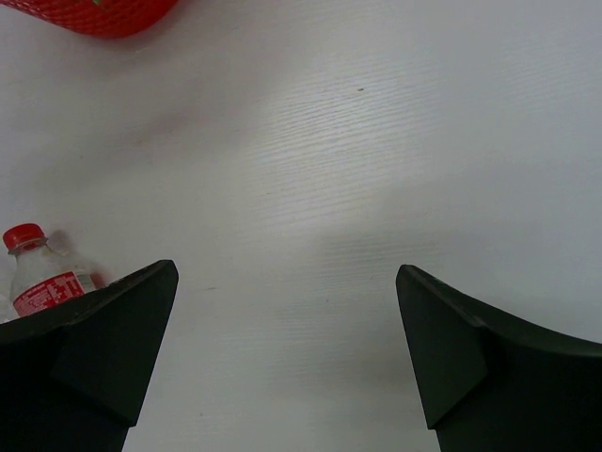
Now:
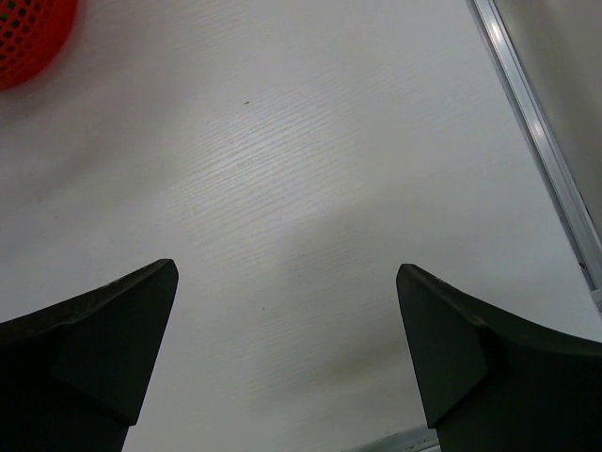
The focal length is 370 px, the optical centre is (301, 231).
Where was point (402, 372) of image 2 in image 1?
hidden
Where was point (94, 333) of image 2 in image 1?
on the gripper
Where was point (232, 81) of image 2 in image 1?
[348, 63]
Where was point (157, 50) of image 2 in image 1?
[275, 16]
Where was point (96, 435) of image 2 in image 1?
on the gripper
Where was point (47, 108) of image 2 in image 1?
[155, 61]
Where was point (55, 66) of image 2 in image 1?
[170, 18]
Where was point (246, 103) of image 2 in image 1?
[359, 89]
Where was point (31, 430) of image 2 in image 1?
on the gripper
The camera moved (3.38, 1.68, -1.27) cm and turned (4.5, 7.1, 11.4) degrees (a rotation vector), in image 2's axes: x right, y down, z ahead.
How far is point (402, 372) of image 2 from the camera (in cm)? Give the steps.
In image 1: hidden, so can't triangulate
Estimated depth ≈ 29.6 cm
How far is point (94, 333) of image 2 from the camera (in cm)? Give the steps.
In image 1: it moves with the camera, so can't triangulate
Estimated depth ≈ 9.3 cm
